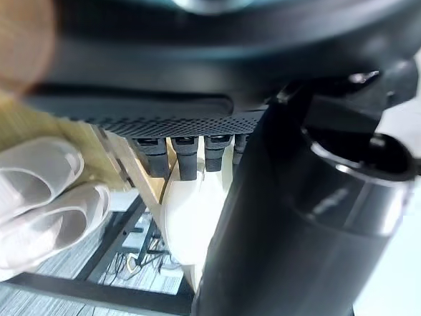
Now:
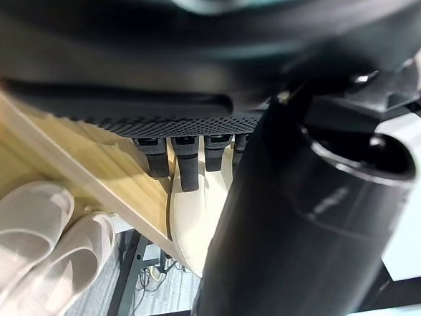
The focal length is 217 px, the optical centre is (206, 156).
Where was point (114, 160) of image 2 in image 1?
hidden
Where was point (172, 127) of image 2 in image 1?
on the gripper
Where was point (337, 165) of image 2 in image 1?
on the gripper
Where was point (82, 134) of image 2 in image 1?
hidden
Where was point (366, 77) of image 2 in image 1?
moved
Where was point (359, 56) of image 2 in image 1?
on the gripper
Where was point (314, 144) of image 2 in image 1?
on the gripper
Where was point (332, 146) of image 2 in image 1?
on the gripper
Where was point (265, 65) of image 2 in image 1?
on the gripper
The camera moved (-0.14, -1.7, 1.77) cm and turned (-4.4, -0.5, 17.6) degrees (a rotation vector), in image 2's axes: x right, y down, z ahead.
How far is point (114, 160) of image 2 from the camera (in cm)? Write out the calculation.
Match in image 1: hidden, so can't triangulate
Depth by eye: about 17.2 cm
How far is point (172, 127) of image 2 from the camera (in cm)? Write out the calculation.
Match in image 1: it moves with the camera, so can't triangulate
Depth by eye: about 9.2 cm
